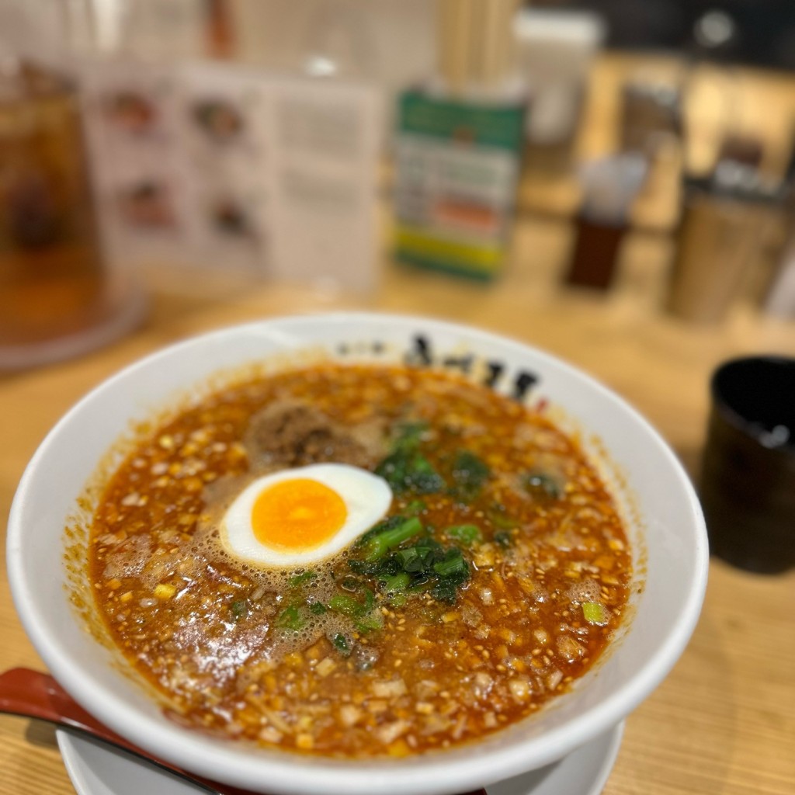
Prompt: What width must the gripper clear to close on the orange egg yolk at pixel (297, 515)?
a) 0.064 m b) 0.031 m
Response: b) 0.031 m

Prompt: how big is the soft-boiled egg half at pixel (303, 515) lengthwise
a) 0.110 m b) 0.210 m c) 0.057 m
Response: c) 0.057 m

Prompt: Give an estimate of the overall length of the white egg white at pixel (333, 476).
a) 0.123 m b) 0.058 m
Response: b) 0.058 m

Prompt: Tell me the distance between the camera and the orange egg yolk at pixel (297, 515).
a) 0.329 m b) 0.033 m c) 0.070 m d) 0.152 m
Response: a) 0.329 m

